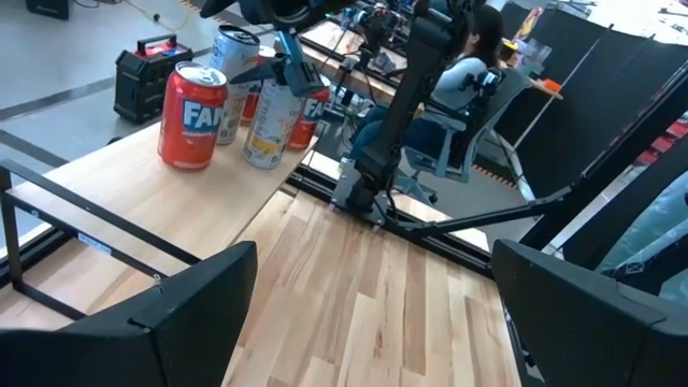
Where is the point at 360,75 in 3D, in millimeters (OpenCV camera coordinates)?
(69, -576, 1659)

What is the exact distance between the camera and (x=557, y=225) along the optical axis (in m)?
0.70

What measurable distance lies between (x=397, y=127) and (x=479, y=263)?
39.0 cm

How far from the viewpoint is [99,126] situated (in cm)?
192.2

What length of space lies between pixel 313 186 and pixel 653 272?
75.9 centimetres

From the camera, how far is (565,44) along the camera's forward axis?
4.25m

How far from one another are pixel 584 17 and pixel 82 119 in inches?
201.18

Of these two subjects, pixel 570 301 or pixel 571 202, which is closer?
pixel 570 301

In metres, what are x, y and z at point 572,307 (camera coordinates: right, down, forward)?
(0.049, 0.024, 0.074)

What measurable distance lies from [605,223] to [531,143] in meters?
1.99

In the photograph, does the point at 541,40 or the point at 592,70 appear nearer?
the point at 592,70

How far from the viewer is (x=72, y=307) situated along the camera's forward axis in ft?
1.32

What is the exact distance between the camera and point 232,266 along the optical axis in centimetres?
8.8

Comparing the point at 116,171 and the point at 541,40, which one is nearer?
the point at 116,171

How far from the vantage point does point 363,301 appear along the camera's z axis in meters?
0.59

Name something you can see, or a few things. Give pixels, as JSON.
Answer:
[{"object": "seated person", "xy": [455, 77]}]

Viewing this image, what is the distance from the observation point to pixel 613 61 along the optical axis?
3678 millimetres

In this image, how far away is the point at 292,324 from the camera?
0.51 m
